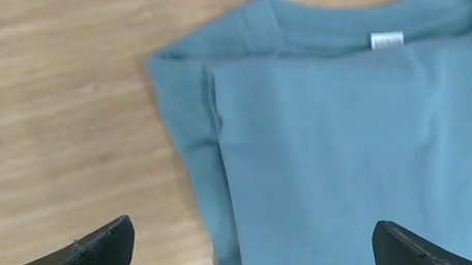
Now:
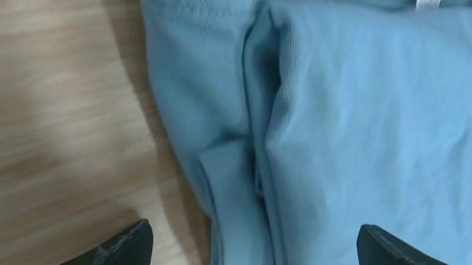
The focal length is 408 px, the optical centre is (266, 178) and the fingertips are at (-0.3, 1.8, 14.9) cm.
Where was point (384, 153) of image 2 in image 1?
[323, 151]
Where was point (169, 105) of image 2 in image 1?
[168, 129]
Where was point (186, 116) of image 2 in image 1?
[176, 134]
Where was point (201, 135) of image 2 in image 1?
[188, 143]
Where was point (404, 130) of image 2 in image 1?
[342, 135]
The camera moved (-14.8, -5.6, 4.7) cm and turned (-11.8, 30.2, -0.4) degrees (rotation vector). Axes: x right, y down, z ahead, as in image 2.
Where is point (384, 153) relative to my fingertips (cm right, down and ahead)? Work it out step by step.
Match in image 1: (323, 151)
Lens distortion: small
Without the rotation = (323, 151) rotated by (11.8, -30.2, 0.4) degrees = (97, 57)
Parallax in x = 97 − 384 = -287 px
Pixels from centre = 97 − 266 = -169 px
Depth = (focal length × move right − pixels from centre × move ahead) / parallax = (408 × (-14.8) − (-169) × 4.7) / (-287) = (-6038.4 − (-794.3)) / (-287) = -5244.1 / (-287) = 18.3 cm
Right of the camera = (x − centre x) × depth / focal length = (384 − 266) × 18.3 / 408 = 5.3 cm
Down from the camera = (y − centre y) × depth / focal length = (153 − 178) × 18.3 / 408 = -1.1 cm
Offset = (right, down, depth) − fingertips = (5.3, -1.1, 18.3) − (-0.3, 1.8, 14.9) = (5.6, -2.9, 3.4) cm
If I closed now, would that point be between the fingertips? no
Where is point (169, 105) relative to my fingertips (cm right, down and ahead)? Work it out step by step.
Match in image 1: (168, 129)
Lens distortion: small
Without the rotation = (168, 129) rotated by (11.8, -30.2, 0.4) degrees = (-141, 1)
Parallax in x = -141 − 169 = -310 px
Pixels from centre = -141 − 266 = -407 px
Depth = (focal length × move right − pixels from centre × move ahead) / parallax = (408 × (-14.8) − (-407) × 4.7) / (-310) = (-6038.4 − (-1912.9)) / (-310) = -4125.5 / (-310) = 13.3 cm
Right of the camera = (x − centre x) × depth / focal length = (169 − 266) × 13.3 / 408 = -3.2 cm
Down from the camera = (y − centre y) × depth / focal length = (105 − 178) × 13.3 / 408 = -2.4 cm
Offset = (right, down, depth) − fingertips = (-3.2, -2.4, 13.3) − (-0.3, 1.8, 14.9) = (-2.9, -4.2, -1.6) cm
If I closed now, would that point be between the fingertips? no
